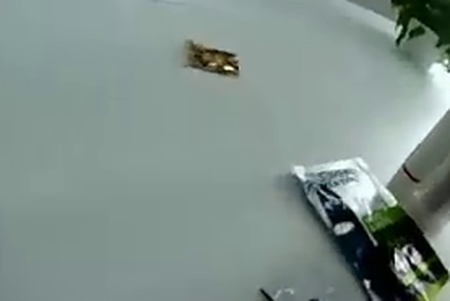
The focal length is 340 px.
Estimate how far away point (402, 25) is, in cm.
88.3
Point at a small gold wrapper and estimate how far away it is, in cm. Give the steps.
Position in the image: (203, 57)
Edges: (187, 52), (237, 67)
Size in pixels = √((237 - 187)² + (67 - 52)²) = 52 px
Actual size ≈ 6.2 cm
Distance = focal length · actual size / size in pixels = 340 · 6.2 / 52 = 40.5 cm
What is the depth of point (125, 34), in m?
0.364
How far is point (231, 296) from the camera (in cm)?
19.8
